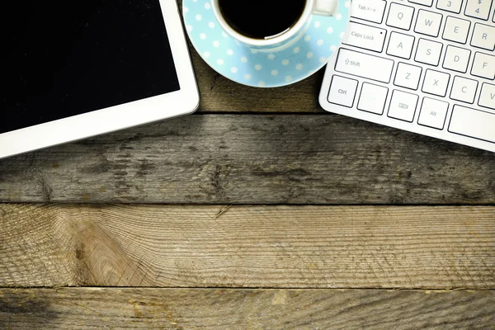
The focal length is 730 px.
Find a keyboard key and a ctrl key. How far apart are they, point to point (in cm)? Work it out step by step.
Keyboard key: pixel (364, 65), depth ≈ 47.3 cm
Ctrl key: pixel (342, 91), depth ≈ 47.8 cm
Gap in the image plane ≈ 2.1 cm
Depth gap = 47.8 - 47.3 = 0.5 cm
Total distance = √(gap in the image plane² + depth gap²) = √(2.1² + 0.5²) = 2.2 cm
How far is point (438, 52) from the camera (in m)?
0.474
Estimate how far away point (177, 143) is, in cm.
50.4
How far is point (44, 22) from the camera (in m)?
0.484
